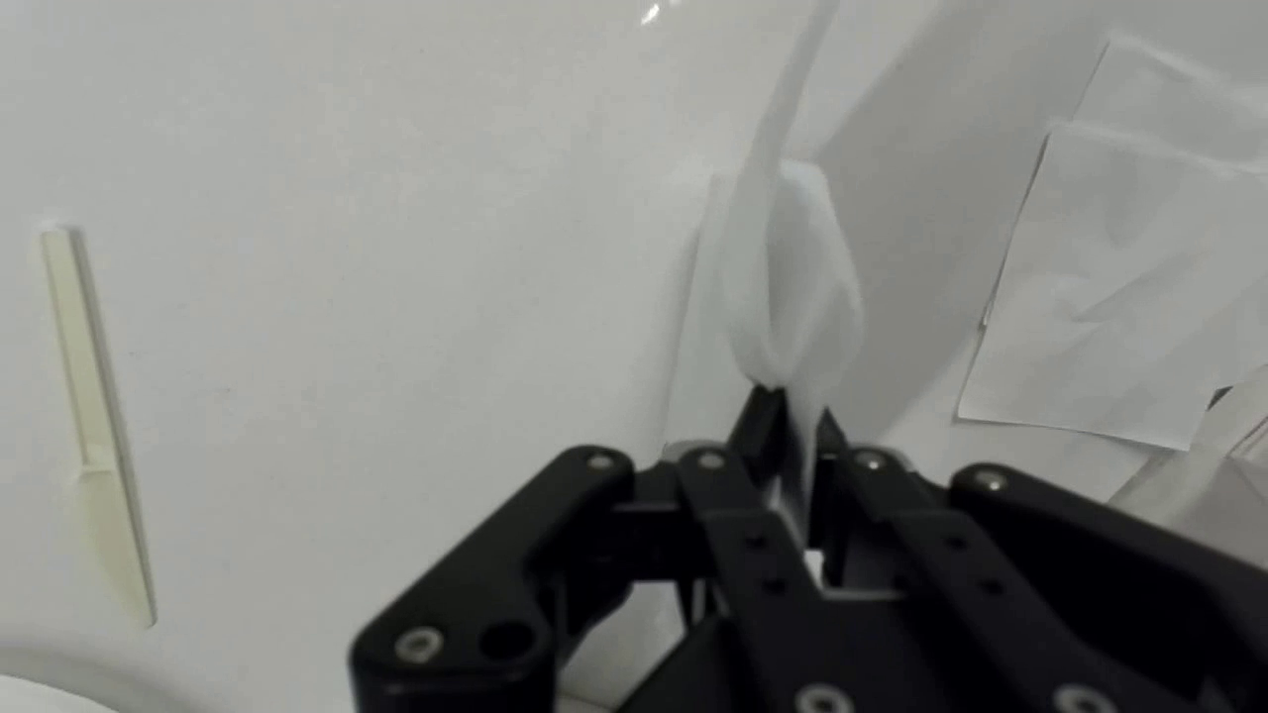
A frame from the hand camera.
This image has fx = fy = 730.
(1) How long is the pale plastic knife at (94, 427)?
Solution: 146 mm.
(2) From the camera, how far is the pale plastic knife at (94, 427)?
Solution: 248 mm.
